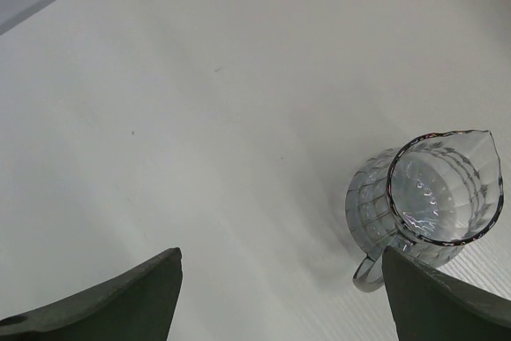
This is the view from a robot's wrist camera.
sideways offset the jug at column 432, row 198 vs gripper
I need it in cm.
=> 13.8 centimetres right to line up with the jug at column 432, row 198.
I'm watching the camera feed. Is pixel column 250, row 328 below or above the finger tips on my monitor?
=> In the 2D image, pixel column 250, row 328 is below the finger tips.
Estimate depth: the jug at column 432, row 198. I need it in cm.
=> That's 31.6 centimetres.
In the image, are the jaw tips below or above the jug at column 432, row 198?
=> In the image, the jaw tips are below the jug at column 432, row 198.
